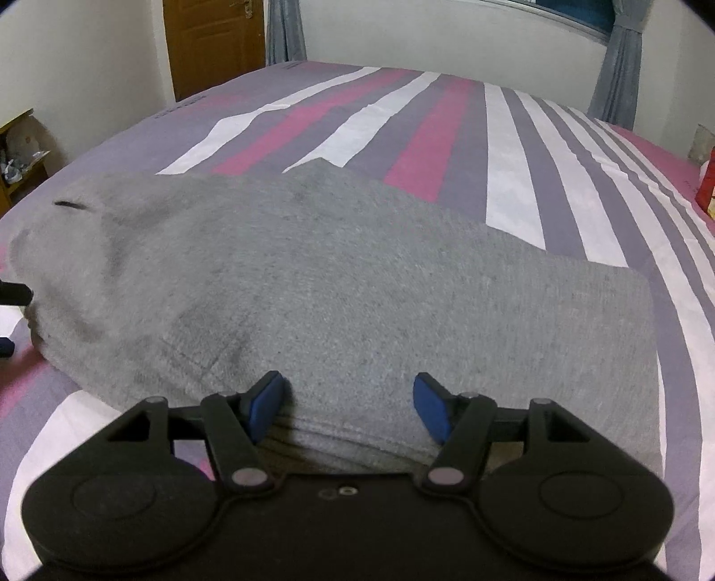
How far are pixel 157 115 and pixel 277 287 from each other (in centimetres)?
70.3

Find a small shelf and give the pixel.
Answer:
(22,152)

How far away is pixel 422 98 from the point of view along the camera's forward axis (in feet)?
1.907

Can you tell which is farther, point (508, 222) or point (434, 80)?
point (434, 80)

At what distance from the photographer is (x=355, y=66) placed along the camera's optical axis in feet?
3.084

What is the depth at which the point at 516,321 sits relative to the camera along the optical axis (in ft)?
0.617

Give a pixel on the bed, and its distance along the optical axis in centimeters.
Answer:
[505,178], 32.9 centimeters

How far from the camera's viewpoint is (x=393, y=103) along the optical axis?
0.538m

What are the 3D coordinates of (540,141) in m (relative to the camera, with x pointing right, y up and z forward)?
(0.312, 0.291, 0.453)

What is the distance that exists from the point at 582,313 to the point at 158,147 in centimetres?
57.3

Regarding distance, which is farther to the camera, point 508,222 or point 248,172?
point 248,172

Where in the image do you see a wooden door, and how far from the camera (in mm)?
[215, 45], 1579 mm

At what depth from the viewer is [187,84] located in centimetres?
184.7

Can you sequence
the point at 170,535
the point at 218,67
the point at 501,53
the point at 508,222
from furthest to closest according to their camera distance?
the point at 218,67 → the point at 501,53 → the point at 508,222 → the point at 170,535

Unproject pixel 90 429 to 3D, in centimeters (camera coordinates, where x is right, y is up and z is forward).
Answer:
(-14.0, -6.2, 12.9)

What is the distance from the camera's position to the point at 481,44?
128.9 centimetres

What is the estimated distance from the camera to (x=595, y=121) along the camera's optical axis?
2.414 feet

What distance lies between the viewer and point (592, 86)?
3.889 feet

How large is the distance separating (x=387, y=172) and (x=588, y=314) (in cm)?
23.2

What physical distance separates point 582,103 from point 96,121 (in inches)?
118.32
